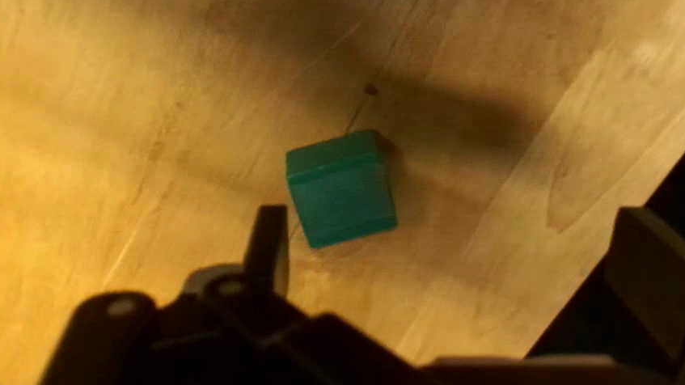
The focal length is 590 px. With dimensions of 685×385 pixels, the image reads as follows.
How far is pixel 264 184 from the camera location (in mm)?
287

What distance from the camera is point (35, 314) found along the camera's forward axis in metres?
0.307

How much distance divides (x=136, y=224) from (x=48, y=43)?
9.0 centimetres

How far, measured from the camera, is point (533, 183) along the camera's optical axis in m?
0.296

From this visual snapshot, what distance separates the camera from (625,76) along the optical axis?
27.8cm

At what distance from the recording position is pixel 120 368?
9.0 centimetres

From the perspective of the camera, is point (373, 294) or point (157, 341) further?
point (373, 294)

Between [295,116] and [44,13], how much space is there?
0.113m

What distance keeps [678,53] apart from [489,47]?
89mm

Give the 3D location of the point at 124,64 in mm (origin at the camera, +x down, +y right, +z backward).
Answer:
(-56, -95, -260)

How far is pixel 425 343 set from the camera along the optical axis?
0.333 m

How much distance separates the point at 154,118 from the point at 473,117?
0.147 m

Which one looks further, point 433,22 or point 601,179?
point 601,179

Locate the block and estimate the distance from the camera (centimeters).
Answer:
(341,190), 25.4 centimeters

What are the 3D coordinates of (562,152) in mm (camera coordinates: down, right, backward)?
(-20, 108, -291)

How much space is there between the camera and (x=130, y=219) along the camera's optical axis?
0.289 m

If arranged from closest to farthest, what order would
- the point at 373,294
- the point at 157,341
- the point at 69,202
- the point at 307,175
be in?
1. the point at 157,341
2. the point at 307,175
3. the point at 69,202
4. the point at 373,294

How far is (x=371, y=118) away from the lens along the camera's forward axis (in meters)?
0.277
